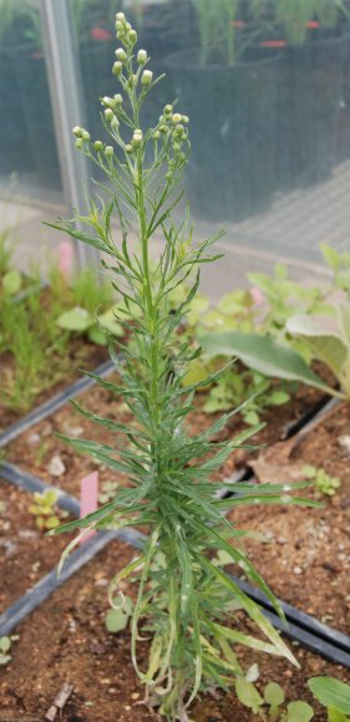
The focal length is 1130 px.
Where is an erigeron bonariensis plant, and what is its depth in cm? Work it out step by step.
Pixel: (163, 412)
Edges: (118, 14), (183, 721)
Size in pixels = sqrt((183 - 118)**2 + (721 - 14)**2) = 710 px
True size ~ 48.2 cm
Depth = focal length * true size / size in pixels = 1130 * 48.2 / 710 = 76.7 cm
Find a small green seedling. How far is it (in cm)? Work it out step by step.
Pixel: (244, 391)
Edges: (208, 393), (289, 396)
Size in pixels = sqrt((289 - 208)**2 + (396 - 393)**2) = 81 px
True size ~ 7.7 cm
Depth = focal length * true size / size in pixels = 1130 * 7.7 / 81 = 107.4 cm
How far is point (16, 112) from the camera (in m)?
1.293
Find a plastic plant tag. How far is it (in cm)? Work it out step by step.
Pixel: (89, 498)
Edges: (84, 543), (92, 472)
Size in pixels = sqrt((92 - 84)**2 + (543 - 472)**2) = 71 px
True size ~ 5.8 cm
Depth = focal length * true size / size in pixels = 1130 * 5.8 / 71 = 92.3 cm
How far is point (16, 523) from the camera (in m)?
0.995
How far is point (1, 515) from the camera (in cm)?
100.3
